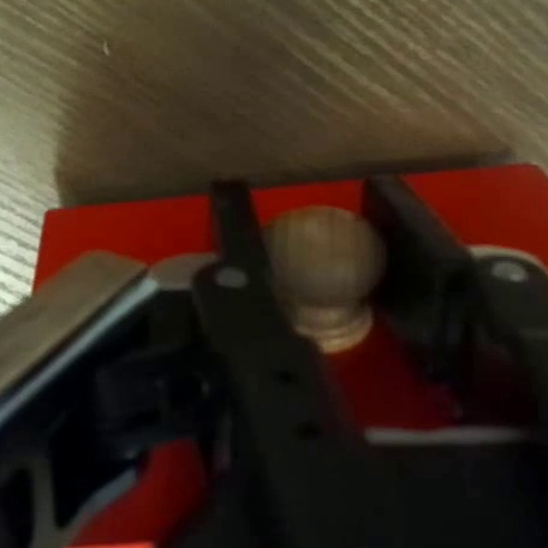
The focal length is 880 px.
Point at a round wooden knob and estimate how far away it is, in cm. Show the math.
Pixel: (325, 242)
Endpoints: (318, 207), (344, 349)
Size in the image = sqrt((344 - 318)**2 + (349 - 207)**2) = 144 px
Real size ~ 2.6 cm
Distance from the camera = focal length * real size / size in the image = 880 * 2.6 / 144 = 15.9 cm
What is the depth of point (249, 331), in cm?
11.0
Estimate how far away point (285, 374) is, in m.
0.097
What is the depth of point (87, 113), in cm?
20.3
